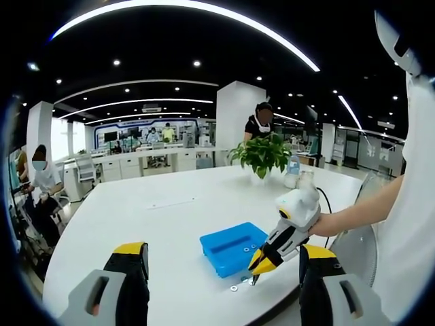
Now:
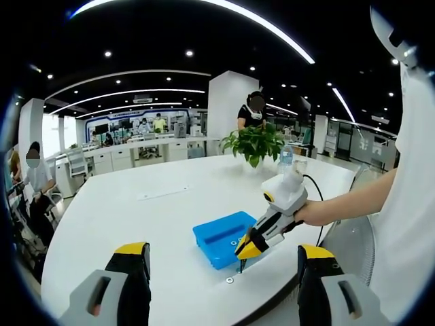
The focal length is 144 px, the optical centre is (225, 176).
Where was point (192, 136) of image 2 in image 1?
[200, 146]
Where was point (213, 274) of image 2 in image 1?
[217, 282]
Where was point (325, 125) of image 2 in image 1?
[332, 133]
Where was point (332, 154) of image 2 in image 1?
[340, 162]
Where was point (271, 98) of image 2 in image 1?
[278, 108]
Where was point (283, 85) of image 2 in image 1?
[290, 95]
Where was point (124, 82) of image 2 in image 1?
[132, 91]
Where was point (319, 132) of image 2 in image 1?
[326, 141]
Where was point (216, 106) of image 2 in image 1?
[224, 117]
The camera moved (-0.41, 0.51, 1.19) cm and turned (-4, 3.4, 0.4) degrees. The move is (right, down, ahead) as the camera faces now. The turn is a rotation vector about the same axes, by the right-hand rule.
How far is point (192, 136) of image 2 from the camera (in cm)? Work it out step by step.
Same point in image 1: (200, 146)
Lens distortion: small
Without the rotation = (200, 146) rotated by (4, -3.4, -0.4) degrees = (190, 135)
Shift in x = 190 - 192 = -2 px, too small to triangulate
Depth by eye: about 350.2 cm
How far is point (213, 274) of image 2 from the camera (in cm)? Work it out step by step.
Same point in image 1: (217, 282)
Lens distortion: too large to triangulate
Depth by eye: about 26.7 cm
